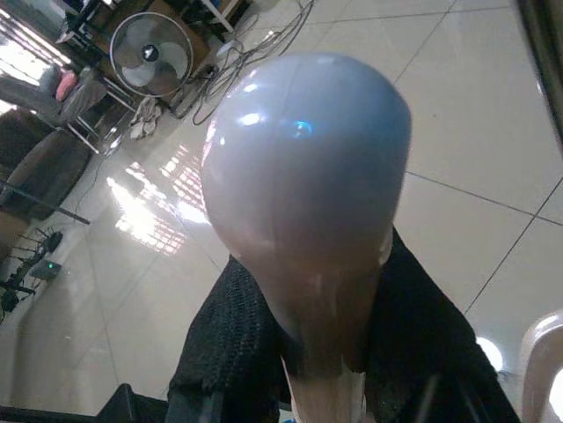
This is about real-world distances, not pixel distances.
* **Euclidean point (297, 172)–point (486, 220):** 78 centimeters
* **distance between point (438, 33) and point (447, 204):** 58 centimeters
* **proximity winner point (288, 345) vs point (477, 186):** point (288, 345)
